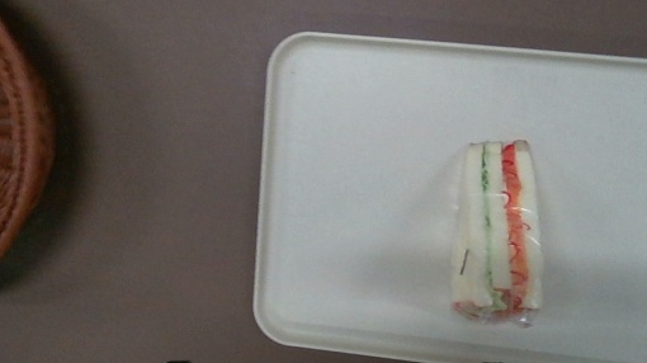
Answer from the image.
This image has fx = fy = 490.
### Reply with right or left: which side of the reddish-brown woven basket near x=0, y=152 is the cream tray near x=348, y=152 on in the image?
right

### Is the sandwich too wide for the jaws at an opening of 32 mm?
Yes

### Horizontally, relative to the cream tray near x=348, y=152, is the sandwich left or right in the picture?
right

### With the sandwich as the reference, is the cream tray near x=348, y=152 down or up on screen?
up

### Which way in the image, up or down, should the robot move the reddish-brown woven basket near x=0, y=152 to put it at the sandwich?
down

